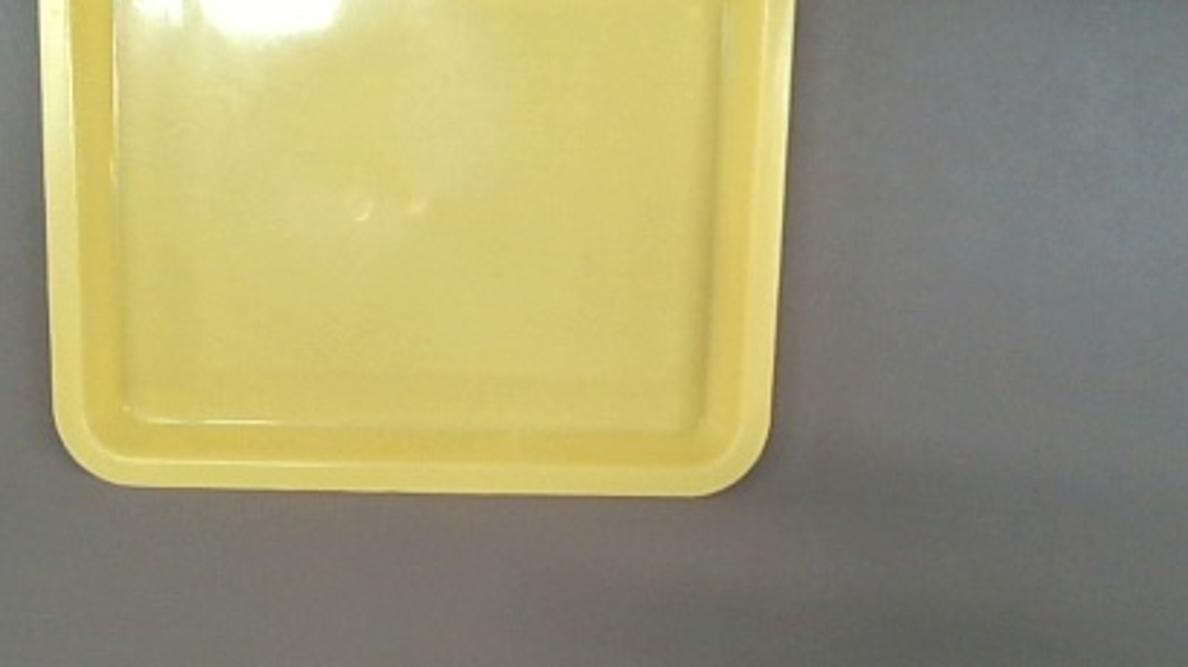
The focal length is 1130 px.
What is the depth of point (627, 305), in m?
0.542
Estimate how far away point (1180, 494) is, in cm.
55.8
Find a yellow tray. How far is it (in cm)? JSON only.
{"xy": [418, 175], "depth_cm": 53.2}
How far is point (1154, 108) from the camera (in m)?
0.530
